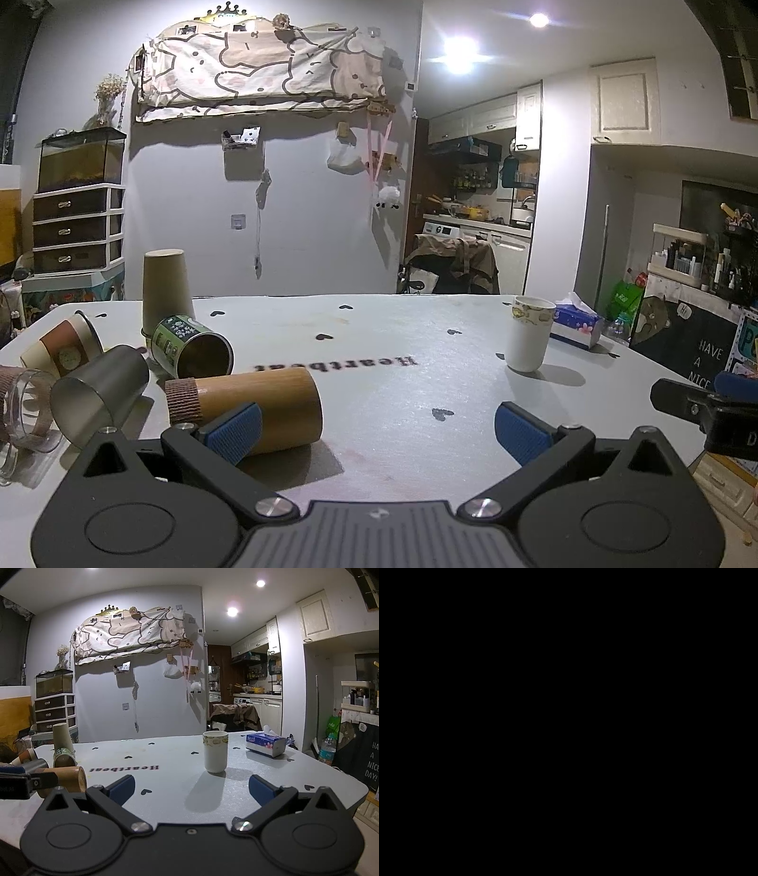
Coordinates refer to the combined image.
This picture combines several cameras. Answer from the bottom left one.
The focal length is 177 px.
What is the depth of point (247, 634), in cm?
258.7
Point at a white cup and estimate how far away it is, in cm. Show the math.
Position in the image: (215, 751)
Opposite edges: (215, 730), (215, 773)
Size in pixels = 773 − 730 = 43 px
Real size ≈ 11.4 cm
Depth = focal length × real size ÷ size in pixels = 177 × 11.4 ÷ 43 = 46.9 cm
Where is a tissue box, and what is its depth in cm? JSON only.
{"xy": [265, 745], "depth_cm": 53.8}
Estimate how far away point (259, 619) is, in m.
1.956
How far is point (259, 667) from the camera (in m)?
3.147
